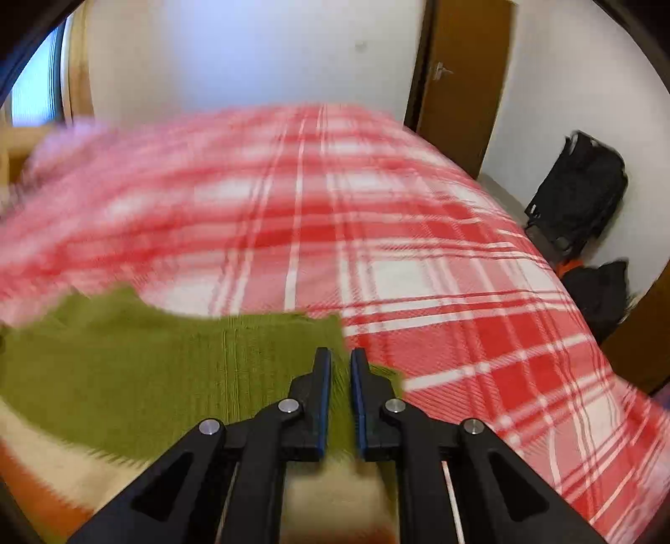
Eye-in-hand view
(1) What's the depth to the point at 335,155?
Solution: Around 36.6 cm.
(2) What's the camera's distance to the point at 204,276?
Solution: Looks like 18.2 cm.
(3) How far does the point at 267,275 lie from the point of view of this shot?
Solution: About 18.7 cm.
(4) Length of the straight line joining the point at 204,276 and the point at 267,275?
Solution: My estimate is 5.2 cm.
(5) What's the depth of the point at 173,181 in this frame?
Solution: Roughly 28.9 cm from the viewpoint.
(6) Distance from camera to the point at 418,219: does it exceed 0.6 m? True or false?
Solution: false
